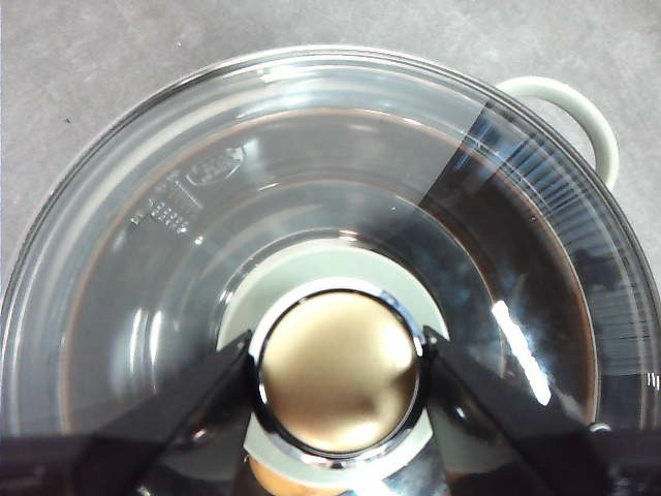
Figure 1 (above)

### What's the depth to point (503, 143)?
Around 19.5 cm

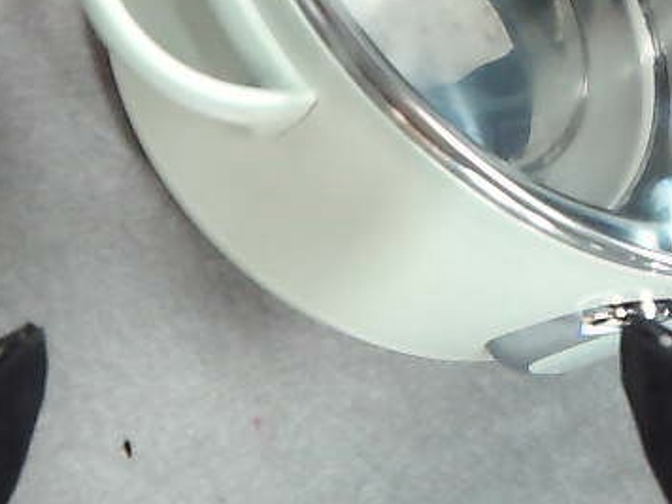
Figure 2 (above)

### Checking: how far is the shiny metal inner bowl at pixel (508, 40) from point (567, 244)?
Around 20.0 cm

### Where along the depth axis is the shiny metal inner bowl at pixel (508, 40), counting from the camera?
Around 37.2 cm

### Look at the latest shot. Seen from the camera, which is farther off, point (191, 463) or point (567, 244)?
Point (191, 463)

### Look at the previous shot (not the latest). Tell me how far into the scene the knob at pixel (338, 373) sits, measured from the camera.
Around 12.0 cm

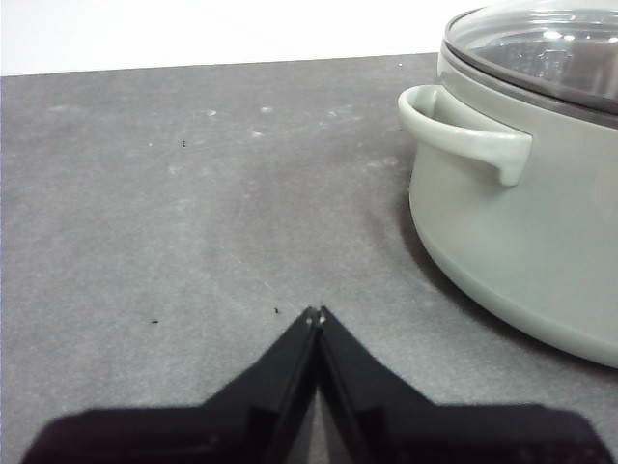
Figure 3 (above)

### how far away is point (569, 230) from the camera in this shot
Around 18.9 cm

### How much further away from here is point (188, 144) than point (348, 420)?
Around 37.5 cm

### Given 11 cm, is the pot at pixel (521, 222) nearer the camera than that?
Nope

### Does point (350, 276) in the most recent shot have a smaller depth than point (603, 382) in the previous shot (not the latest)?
Yep

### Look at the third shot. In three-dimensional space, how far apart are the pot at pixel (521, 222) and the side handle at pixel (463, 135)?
Around 5.2 cm

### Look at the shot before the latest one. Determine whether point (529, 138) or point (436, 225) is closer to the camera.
Point (436, 225)

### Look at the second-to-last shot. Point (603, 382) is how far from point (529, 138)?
Around 10.5 cm

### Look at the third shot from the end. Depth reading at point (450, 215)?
Around 21.9 cm

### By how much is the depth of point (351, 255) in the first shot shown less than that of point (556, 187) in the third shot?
2.5 cm

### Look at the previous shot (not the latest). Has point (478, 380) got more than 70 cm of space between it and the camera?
Nope

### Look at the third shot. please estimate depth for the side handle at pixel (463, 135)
Around 18.5 cm

